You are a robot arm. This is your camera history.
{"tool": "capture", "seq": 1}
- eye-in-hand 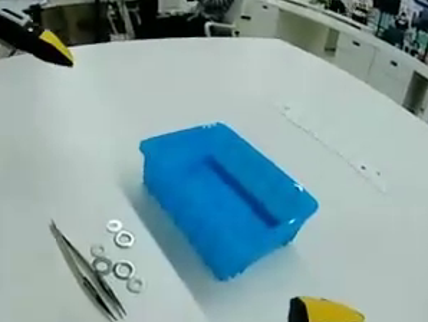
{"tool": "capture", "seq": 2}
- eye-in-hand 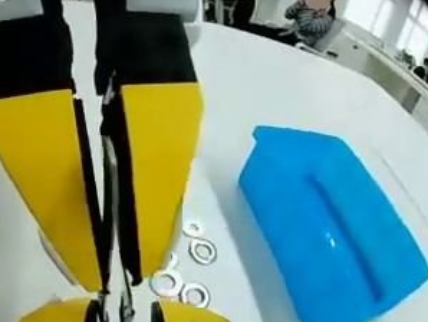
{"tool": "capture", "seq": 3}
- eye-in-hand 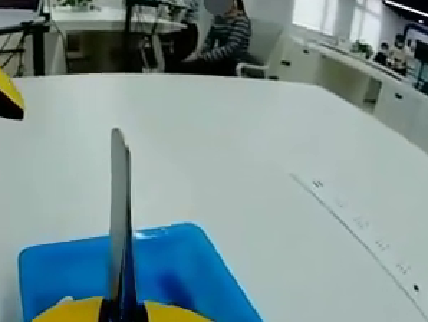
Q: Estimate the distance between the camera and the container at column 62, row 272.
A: Close to 16.4cm.
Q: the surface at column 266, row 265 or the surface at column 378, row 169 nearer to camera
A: It looks like the surface at column 266, row 265 is nearer.
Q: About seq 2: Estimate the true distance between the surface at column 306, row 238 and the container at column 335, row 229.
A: It's about 9.8cm.
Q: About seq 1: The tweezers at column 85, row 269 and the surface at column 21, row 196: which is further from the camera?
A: Looks like the surface at column 21, row 196.
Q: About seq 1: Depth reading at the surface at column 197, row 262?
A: Roughly 27.5cm from the viewpoint.
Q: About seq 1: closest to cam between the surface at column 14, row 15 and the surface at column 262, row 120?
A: the surface at column 14, row 15
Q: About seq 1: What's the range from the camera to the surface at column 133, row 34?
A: Close to 225.8cm.
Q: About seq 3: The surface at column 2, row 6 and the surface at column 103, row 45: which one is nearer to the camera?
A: Pretty sure it's the surface at column 2, row 6.
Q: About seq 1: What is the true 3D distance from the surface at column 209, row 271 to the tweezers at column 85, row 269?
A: It's about 11.2cm.
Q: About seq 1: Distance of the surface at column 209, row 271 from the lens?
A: Somewhere near 26.9cm.
